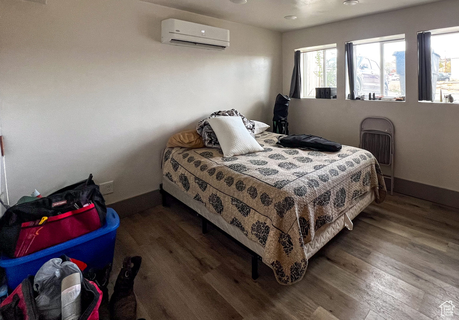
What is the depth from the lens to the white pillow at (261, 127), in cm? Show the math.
Opposite edges: (250, 120), (270, 127)
Actual size parallel to the image plane ≈ 28.1 cm
Apparent size = √((270 − 250)² + (127 − 120)²) = 21 px
Focal length ≈ 270 px
Depth = focal length × actual size / apparent size = 270 × 28.1 / 21 = 361.3 cm
